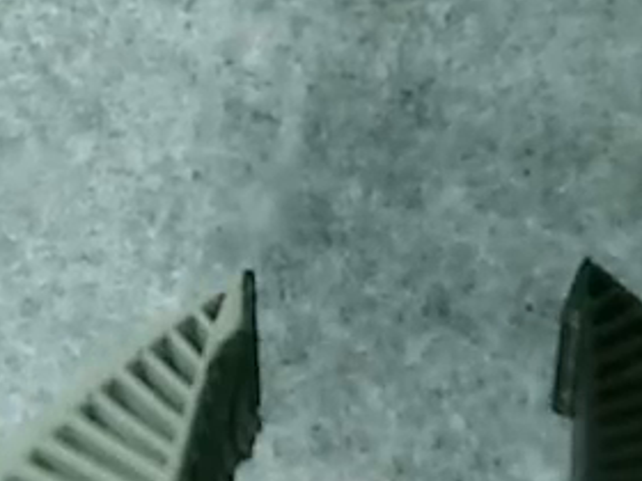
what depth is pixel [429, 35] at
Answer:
approximately 113 mm
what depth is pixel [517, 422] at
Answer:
approximately 124 mm
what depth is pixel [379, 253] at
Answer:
approximately 119 mm
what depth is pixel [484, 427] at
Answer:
approximately 124 mm
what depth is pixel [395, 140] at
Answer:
approximately 116 mm
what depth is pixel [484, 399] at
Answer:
approximately 124 mm
